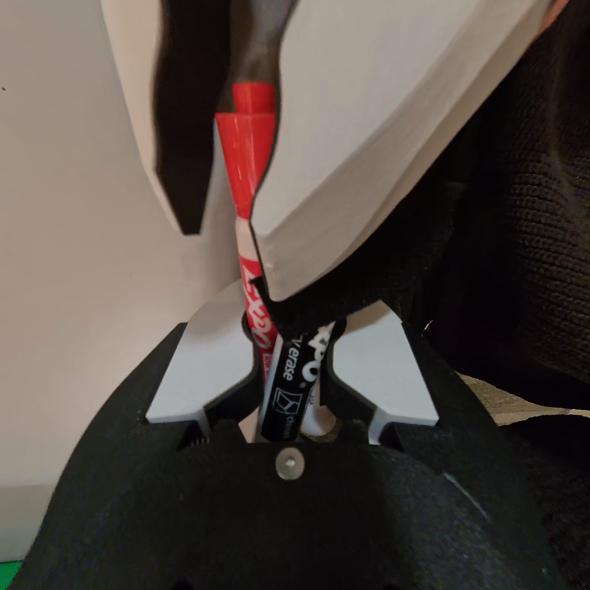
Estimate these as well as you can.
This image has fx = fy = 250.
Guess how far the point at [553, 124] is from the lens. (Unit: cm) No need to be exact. Approximately 15 cm.
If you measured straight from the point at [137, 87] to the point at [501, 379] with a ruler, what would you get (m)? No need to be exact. That's roughly 0.32 m.
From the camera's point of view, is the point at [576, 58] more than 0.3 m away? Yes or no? no
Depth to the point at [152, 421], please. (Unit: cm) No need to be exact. Around 6 cm.
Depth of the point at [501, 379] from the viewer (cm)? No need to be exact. That's 24 cm.
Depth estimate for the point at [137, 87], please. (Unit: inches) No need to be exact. Approximately 2 in.
